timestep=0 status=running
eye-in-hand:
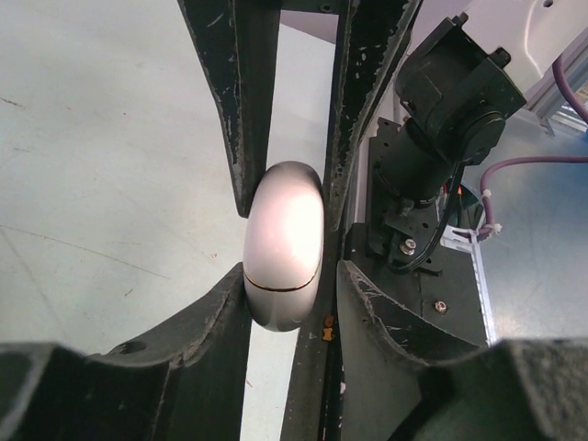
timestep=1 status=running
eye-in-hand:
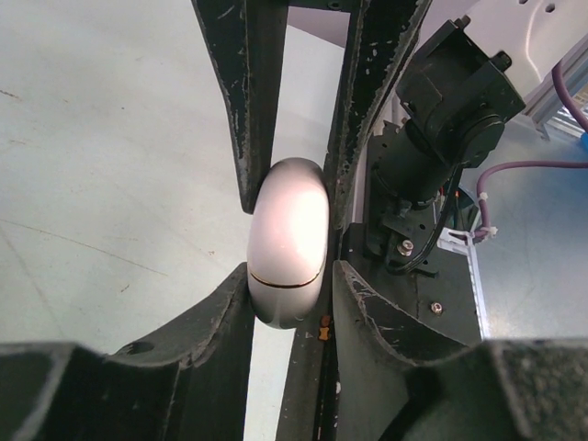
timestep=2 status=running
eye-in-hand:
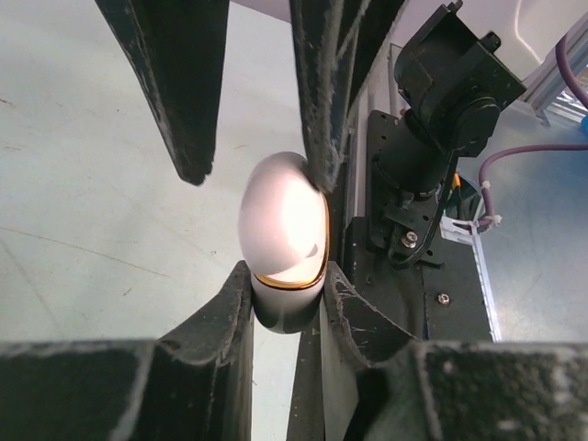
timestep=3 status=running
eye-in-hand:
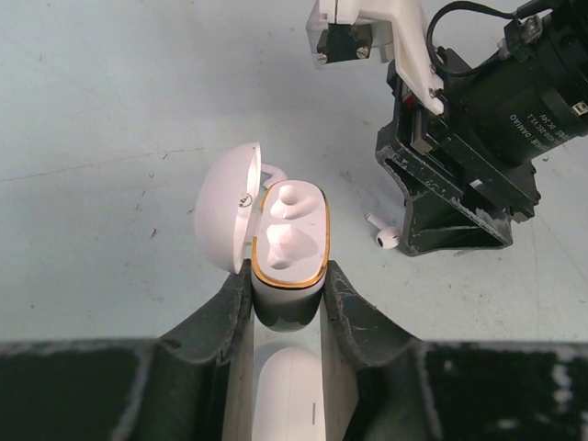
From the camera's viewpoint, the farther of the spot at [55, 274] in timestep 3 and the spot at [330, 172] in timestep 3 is the spot at [330, 172] in timestep 3.
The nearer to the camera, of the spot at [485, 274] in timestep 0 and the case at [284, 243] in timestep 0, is the case at [284, 243] in timestep 0.
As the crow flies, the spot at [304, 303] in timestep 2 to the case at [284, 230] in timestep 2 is 0.023 meters.
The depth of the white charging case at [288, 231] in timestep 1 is 0.108 meters.
